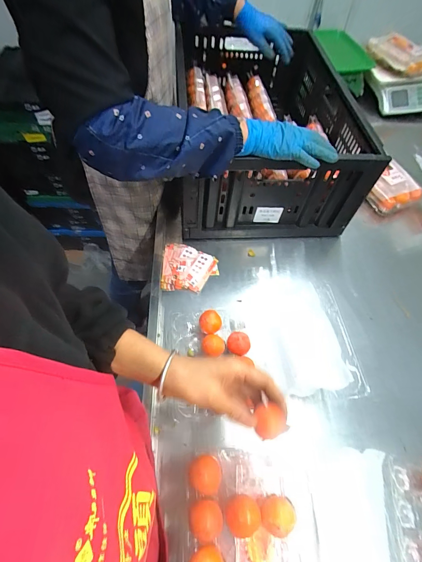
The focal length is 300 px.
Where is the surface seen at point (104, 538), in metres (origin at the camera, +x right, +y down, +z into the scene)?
(-0.069, 0.166, 0.191)

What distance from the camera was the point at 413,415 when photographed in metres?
0.54

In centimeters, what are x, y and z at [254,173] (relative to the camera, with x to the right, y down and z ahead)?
(8.5, -21.2, 58.6)

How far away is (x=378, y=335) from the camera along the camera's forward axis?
0.62m

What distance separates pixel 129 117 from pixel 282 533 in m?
0.55

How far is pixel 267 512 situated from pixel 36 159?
1342mm

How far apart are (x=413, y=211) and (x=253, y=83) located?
584 mm

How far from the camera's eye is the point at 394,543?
0.43m

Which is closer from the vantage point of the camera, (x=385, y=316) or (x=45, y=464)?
(x=45, y=464)

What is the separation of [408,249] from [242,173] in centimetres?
57.7

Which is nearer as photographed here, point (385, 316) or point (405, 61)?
point (385, 316)

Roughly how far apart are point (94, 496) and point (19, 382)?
91 mm

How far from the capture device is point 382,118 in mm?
1094

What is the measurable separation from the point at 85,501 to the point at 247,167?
1.723ft

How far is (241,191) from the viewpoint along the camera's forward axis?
0.62 metres

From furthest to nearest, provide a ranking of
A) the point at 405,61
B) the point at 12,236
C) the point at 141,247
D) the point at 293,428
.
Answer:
the point at 405,61 → the point at 141,247 → the point at 293,428 → the point at 12,236

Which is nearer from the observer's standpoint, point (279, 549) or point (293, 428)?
point (279, 549)

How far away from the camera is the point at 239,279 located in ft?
2.20

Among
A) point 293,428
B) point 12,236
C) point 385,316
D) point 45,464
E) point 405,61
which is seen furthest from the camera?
point 405,61

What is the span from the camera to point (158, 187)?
694 millimetres

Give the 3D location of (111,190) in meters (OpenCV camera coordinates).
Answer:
(-0.222, -0.203, 0.662)

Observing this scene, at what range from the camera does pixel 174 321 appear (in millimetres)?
591

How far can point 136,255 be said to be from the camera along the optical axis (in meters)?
0.86
